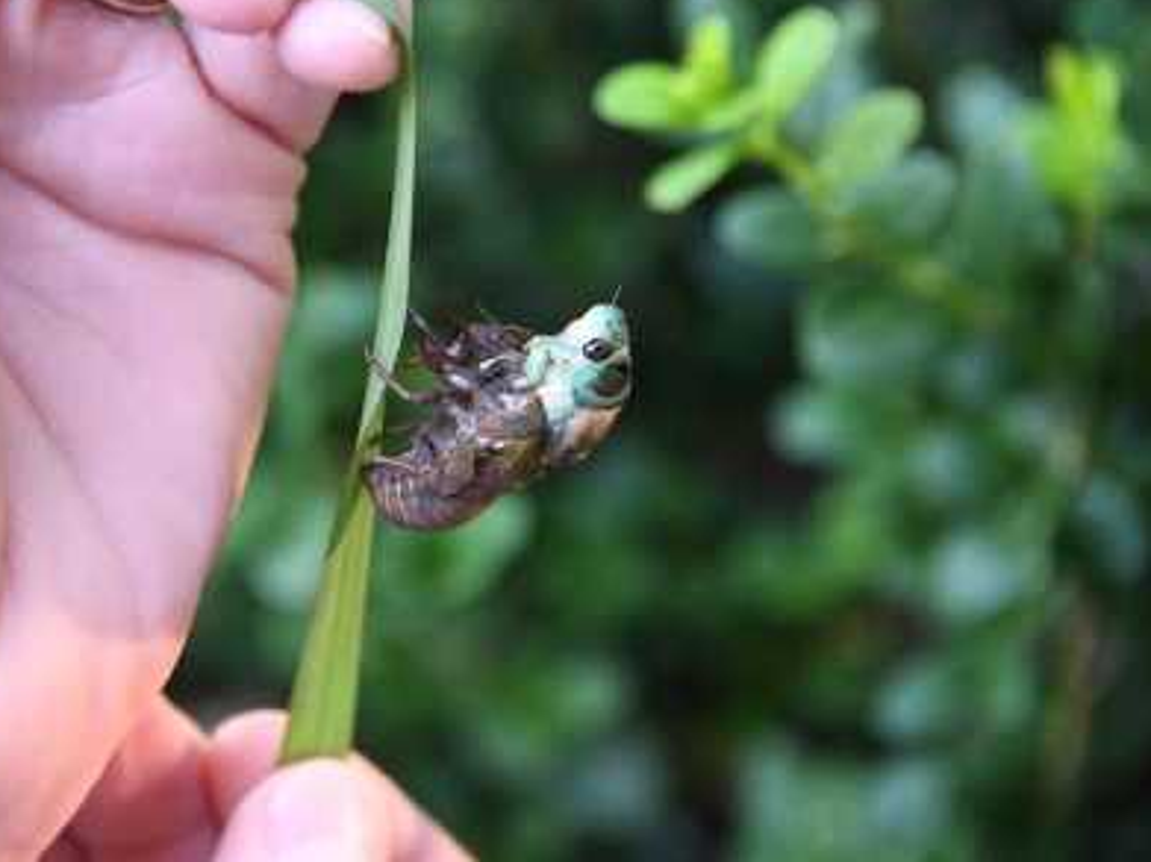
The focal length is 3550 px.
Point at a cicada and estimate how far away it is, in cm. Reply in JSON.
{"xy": [501, 413], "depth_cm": 39.4}
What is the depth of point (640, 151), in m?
0.577
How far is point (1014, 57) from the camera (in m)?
0.524
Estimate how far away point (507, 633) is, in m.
0.543
